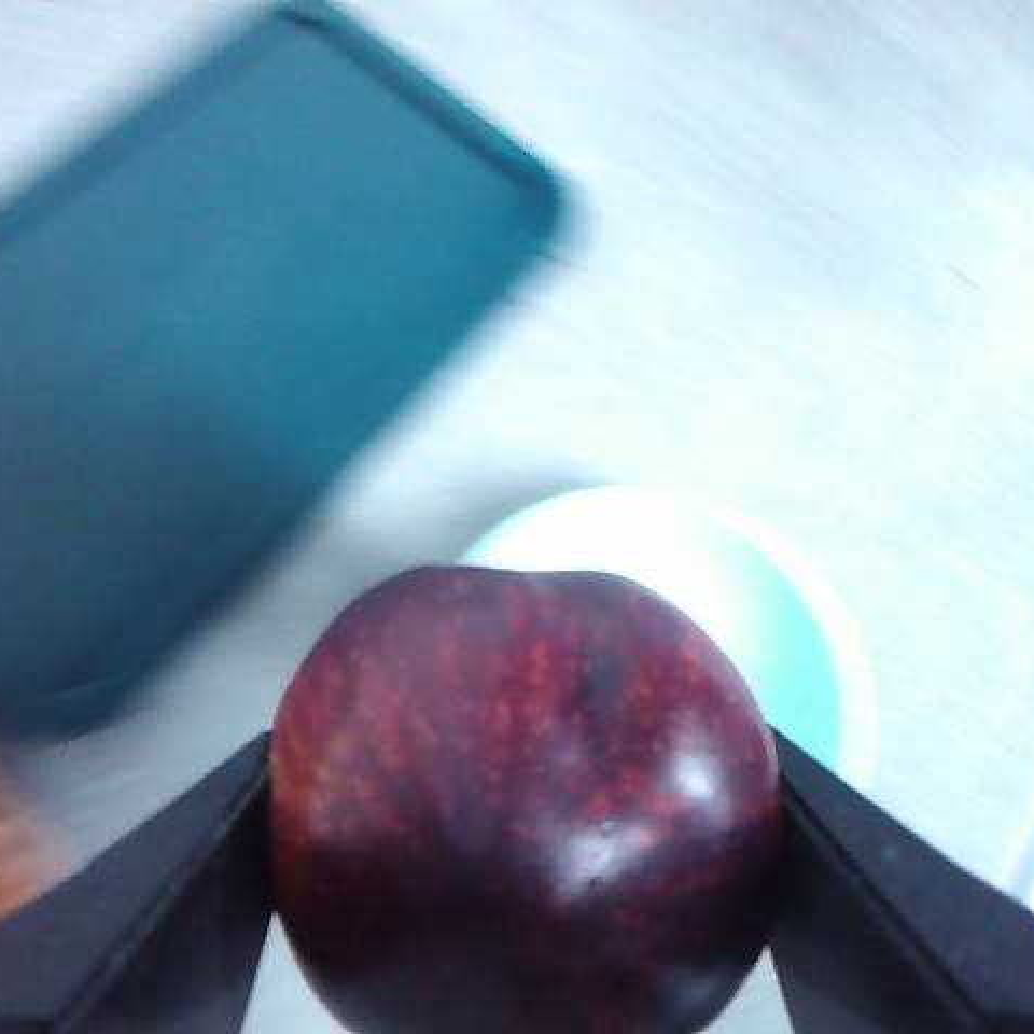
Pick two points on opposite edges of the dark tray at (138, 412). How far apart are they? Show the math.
Physical size: about 15.9 cm
Opposite edges: (7, 199), (311, 508)
Size in the image = sqrt((311 - 7)^2 + (508 - 199)^2) = 433 px
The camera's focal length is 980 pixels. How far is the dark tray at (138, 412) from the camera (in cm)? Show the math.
Depth = focal length * physical size / size in the image = 980 * 15.9 / 433 = 36.0 cm
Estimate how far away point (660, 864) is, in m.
0.091
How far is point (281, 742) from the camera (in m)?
0.105
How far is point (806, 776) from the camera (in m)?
0.104
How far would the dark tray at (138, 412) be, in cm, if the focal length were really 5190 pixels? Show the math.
Depth = focal length * physical size / size in the image = 5190 * 15.9 / 433 = 190.6 cm
